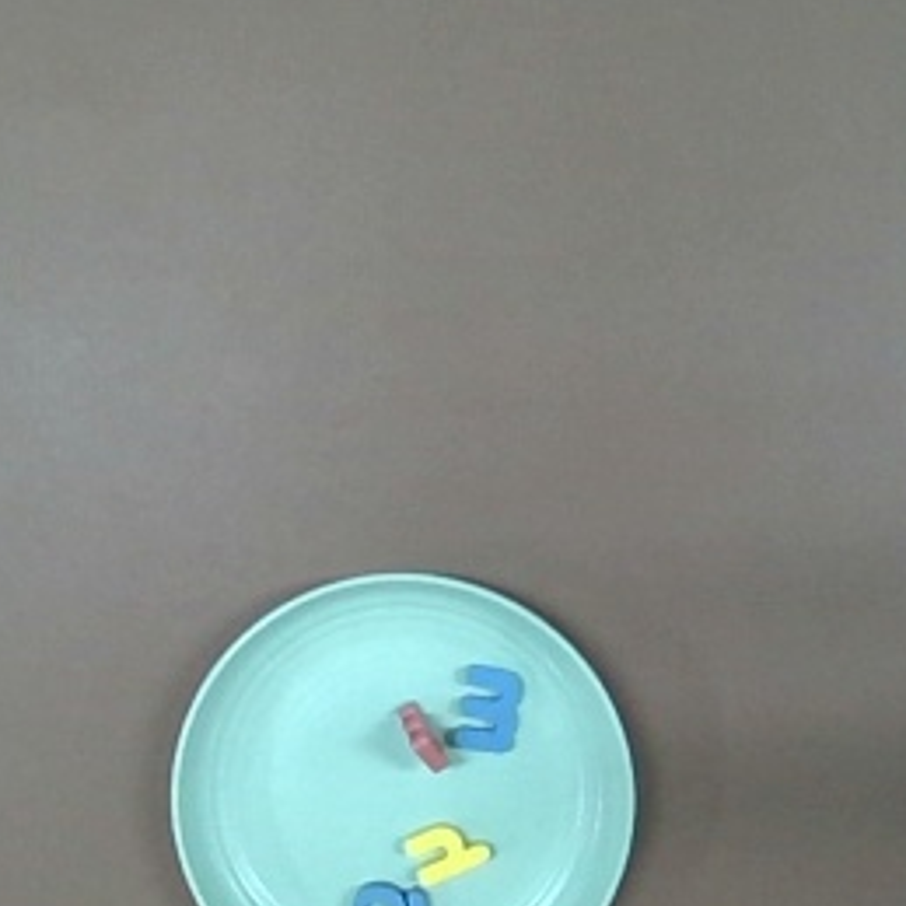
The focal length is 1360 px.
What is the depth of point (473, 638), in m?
0.595
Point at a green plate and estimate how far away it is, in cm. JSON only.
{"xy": [302, 788], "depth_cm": 60.9}
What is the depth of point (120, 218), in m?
0.585
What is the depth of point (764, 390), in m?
0.587
